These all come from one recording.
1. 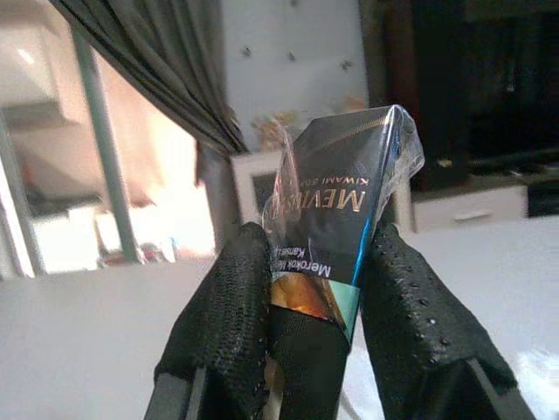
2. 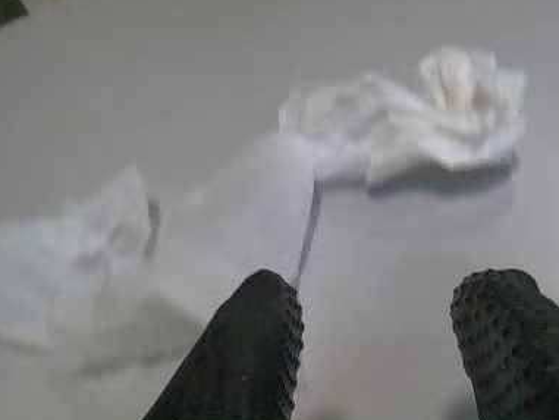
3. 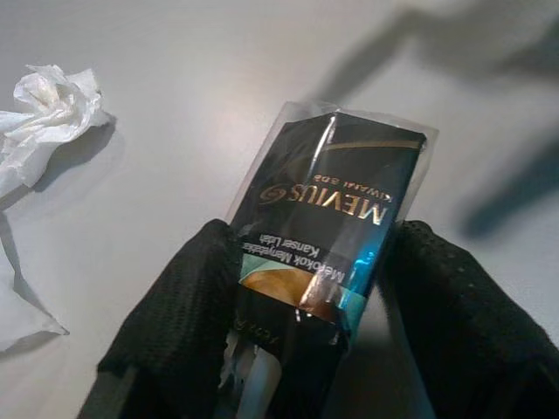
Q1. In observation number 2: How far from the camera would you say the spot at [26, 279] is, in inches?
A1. Approximately 8.9 inches.

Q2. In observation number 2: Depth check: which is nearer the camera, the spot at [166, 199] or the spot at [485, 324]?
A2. The spot at [485, 324] is closer.

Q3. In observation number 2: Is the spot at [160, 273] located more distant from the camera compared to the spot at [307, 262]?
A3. No.

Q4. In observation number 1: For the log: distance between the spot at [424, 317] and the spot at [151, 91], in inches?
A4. That's roughly 56.6 inches.

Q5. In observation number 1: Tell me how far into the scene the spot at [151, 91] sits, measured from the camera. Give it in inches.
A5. The camera is 52.1 inches from the spot at [151, 91].

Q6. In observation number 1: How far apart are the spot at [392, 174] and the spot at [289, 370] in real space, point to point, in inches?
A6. That's roughly 2.1 inches.

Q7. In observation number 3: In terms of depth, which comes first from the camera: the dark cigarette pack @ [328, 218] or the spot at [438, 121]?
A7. The dark cigarette pack @ [328, 218], I think.

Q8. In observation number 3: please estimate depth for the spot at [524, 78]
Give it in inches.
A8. About 4.9 inches.

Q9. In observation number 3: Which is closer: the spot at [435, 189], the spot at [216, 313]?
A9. The spot at [216, 313] is closer.

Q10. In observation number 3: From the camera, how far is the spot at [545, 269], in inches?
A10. I'd estimate 3.7 inches.

